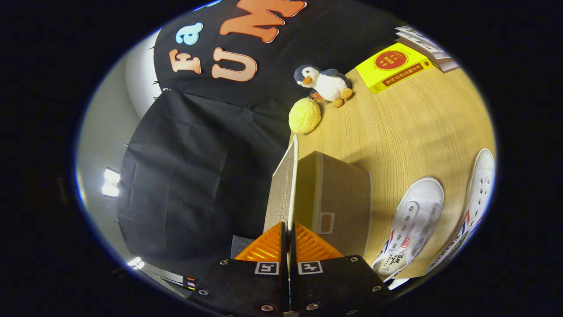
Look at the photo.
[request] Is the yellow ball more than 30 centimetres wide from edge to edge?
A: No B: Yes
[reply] A
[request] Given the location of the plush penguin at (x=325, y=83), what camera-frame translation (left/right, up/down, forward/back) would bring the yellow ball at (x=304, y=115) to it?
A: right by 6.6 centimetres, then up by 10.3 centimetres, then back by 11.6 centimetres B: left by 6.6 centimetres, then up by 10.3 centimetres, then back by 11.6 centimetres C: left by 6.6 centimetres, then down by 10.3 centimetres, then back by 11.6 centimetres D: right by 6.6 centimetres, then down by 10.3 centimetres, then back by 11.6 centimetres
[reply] A
